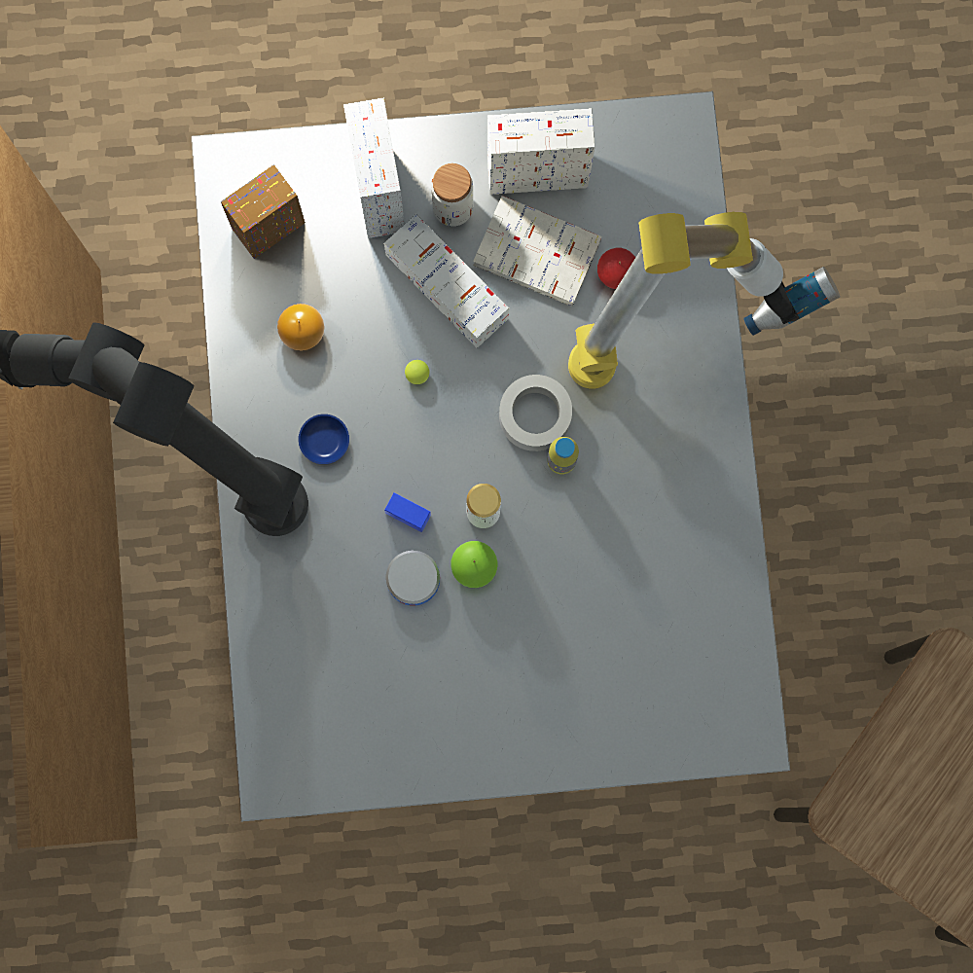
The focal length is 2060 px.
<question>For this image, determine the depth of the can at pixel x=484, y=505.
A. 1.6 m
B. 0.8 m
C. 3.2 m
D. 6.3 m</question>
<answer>C</answer>
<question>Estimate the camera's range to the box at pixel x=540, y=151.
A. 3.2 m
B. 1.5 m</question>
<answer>A</answer>
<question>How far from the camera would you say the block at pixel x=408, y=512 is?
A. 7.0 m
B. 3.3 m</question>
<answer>B</answer>
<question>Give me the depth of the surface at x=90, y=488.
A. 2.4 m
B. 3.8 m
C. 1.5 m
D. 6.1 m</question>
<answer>B</answer>
